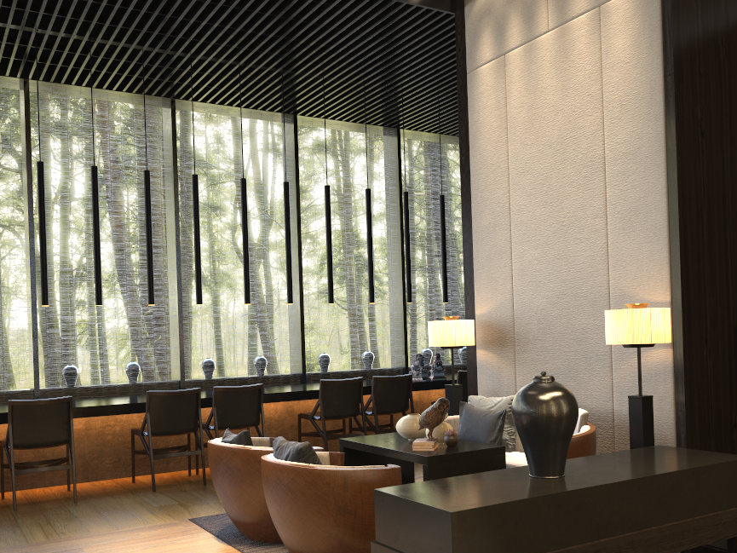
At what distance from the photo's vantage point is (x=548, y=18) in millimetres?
5674

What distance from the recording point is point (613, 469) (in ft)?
11.8

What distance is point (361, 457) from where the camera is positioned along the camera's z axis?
16.7ft

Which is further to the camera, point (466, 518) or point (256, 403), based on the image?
point (256, 403)

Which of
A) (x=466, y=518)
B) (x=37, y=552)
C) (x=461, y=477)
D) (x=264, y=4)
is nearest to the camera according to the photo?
(x=466, y=518)

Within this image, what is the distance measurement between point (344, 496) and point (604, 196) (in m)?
2.84

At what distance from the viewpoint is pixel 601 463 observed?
3790mm

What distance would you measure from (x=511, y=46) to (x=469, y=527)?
4226 millimetres

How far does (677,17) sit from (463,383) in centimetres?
421

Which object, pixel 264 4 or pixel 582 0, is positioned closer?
pixel 582 0

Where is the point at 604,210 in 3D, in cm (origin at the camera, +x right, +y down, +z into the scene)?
(160, -45, 515)

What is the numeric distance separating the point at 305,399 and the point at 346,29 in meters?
3.48

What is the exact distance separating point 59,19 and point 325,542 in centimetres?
560

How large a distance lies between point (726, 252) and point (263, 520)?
11.0 ft

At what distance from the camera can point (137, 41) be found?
6.96 m

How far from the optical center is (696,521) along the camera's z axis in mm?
3535

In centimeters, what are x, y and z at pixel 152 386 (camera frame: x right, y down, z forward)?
(-238, 121, 821)

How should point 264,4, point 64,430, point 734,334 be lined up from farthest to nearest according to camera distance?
point 264,4 > point 64,430 > point 734,334

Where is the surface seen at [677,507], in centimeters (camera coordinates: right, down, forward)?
(147, 109, 350)

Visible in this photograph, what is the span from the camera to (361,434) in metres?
7.15

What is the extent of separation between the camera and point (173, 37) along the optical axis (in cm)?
700

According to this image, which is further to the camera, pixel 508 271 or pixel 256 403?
pixel 256 403

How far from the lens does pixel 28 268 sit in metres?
7.70
